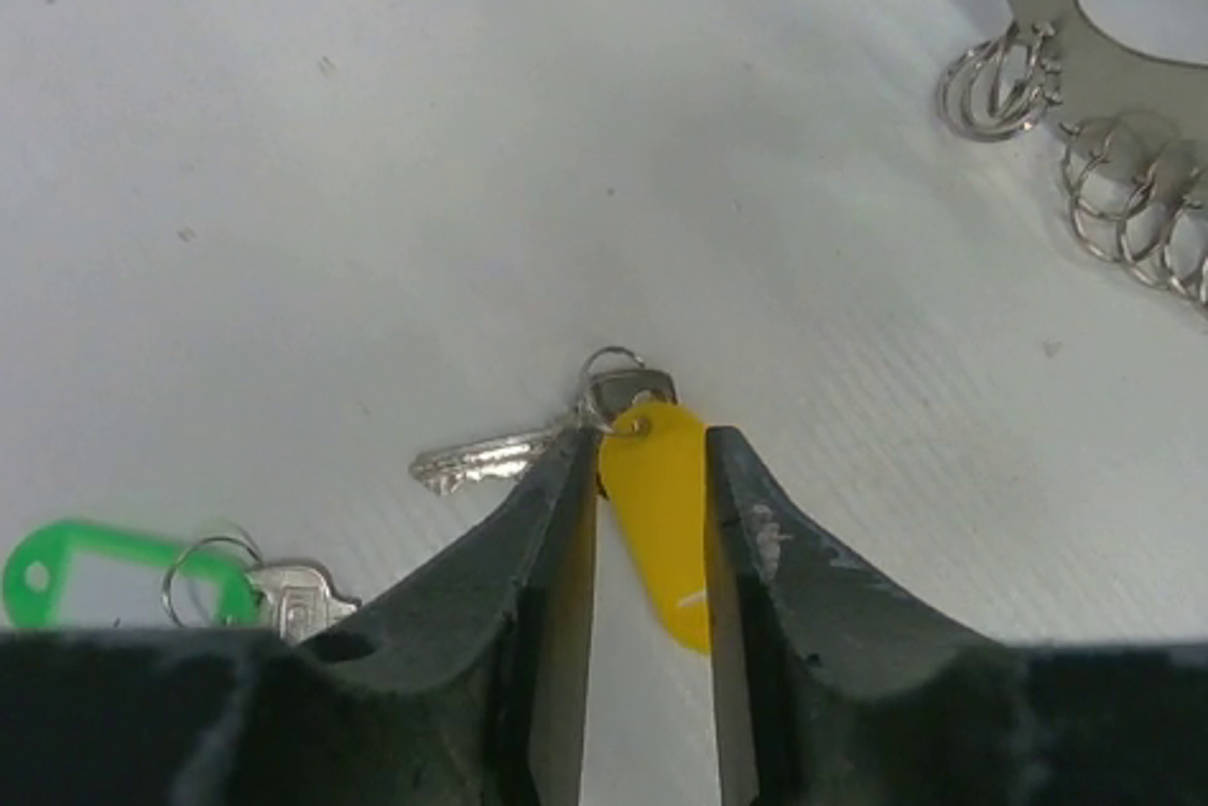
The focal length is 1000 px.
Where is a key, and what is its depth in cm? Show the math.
Location: (299, 595)
Endpoints: (263, 611), (329, 578)
Size in pixels = sqrt((329 - 263)^2 + (611 - 578)^2) = 74 px
Actual size: about 1.3 cm
Distance from the camera = focal length * actual size / size in pixels = 1000 * 1.3 / 74 = 17.6 cm
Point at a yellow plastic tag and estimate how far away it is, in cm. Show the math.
Location: (651, 468)
Endpoints: (651, 404), (656, 610)
Size in pixels = sqrt((656 - 651)^2 + (610 - 404)^2) = 206 px
Actual size: about 3.8 cm
Distance from the camera = focal length * actual size / size in pixels = 1000 * 3.8 / 206 = 18.4 cm
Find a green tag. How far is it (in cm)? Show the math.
Location: (82, 575)
Endpoints: (3, 573), (245, 573)
Size in pixels = 245 - 3 = 242 px
Actual size: about 4.5 cm
Distance from the camera = focal length * actual size / size in pixels = 1000 * 4.5 / 242 = 18.6 cm
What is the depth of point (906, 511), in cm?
18.7
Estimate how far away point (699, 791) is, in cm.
18.0
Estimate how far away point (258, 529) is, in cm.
18.5
